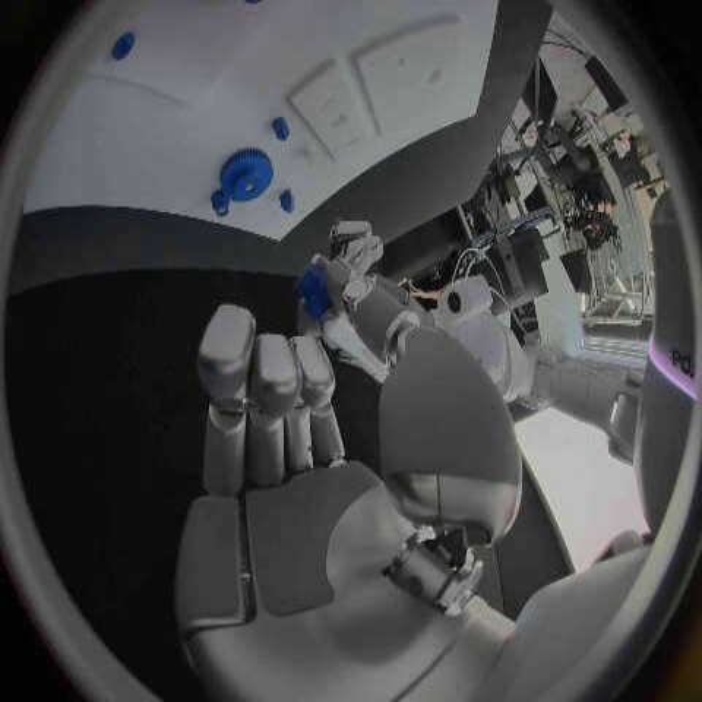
(1) Please compare point <189, 253> and point <364, 189> and say which is nearer to the camera.
Solution: point <189, 253>
(2) I need to know if point <285, 266> is closer than 21 cm to the camera. True or false?
Solution: false
(3) What is the distance between the camera and point <476, 180>?
Solution: 38.7 cm
(4) What's the camera depth reading for point <402, 256>?
Solution: 142.4 cm
(5) Check if point <242, 246> is closer to camera than point <256, 265>. True or false?
Solution: true
